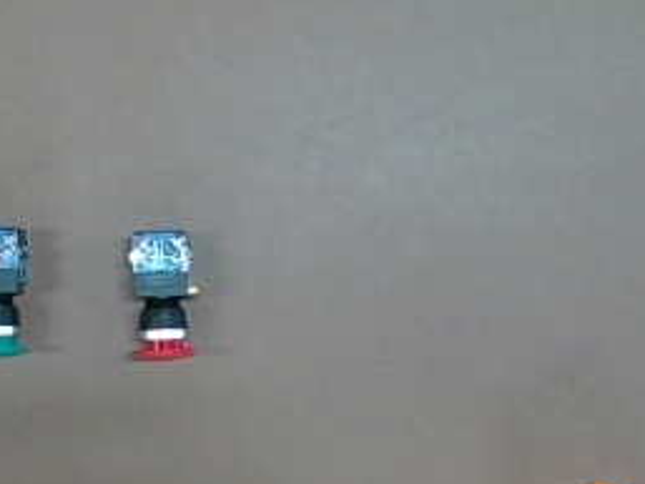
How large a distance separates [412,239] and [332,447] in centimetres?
14.1

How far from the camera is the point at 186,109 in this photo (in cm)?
60.8

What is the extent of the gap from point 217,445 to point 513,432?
189 mm

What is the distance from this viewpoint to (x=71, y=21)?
600 millimetres

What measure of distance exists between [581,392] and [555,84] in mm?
193

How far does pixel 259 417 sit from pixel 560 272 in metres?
0.209

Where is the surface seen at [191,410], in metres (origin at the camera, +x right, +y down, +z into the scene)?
(-0.083, 0.107, 0.609)

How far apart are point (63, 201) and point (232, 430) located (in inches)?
7.05

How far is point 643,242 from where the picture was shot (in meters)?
0.637

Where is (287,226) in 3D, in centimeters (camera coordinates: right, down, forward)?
(-2.3, -0.8, 61.5)

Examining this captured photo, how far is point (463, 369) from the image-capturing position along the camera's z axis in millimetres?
626

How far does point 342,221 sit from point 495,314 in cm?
11.3

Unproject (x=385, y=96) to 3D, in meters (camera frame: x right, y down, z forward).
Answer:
(0.036, -0.088, 0.621)

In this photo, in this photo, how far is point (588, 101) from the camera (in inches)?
24.91

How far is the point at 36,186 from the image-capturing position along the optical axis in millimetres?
598

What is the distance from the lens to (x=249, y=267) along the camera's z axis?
61.3 centimetres

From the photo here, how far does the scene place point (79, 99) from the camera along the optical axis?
23.65 inches

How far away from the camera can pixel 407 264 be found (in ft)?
2.044
